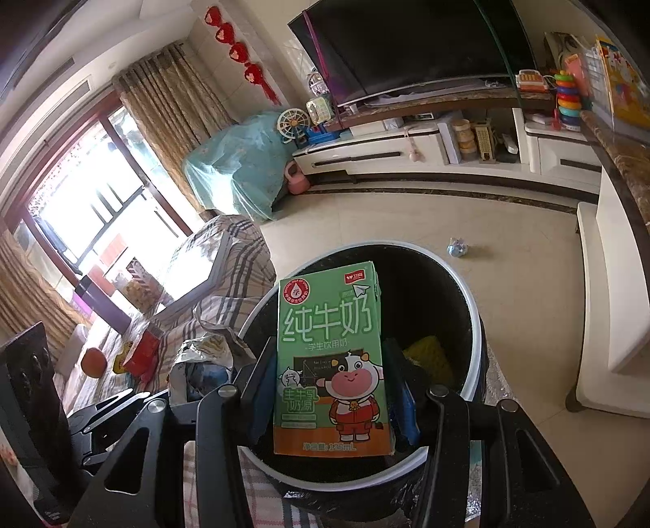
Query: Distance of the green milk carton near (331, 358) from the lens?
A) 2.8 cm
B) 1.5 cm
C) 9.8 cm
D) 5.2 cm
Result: C) 9.8 cm
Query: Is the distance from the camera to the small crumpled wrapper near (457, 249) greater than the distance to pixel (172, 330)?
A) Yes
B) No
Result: A) Yes
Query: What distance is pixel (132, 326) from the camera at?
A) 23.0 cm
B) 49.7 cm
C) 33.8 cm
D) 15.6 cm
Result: B) 49.7 cm
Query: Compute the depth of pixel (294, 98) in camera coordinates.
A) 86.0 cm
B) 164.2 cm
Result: B) 164.2 cm
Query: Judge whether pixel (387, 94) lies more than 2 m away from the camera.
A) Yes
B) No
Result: B) No
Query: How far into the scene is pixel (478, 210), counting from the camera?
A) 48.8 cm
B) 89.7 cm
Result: B) 89.7 cm
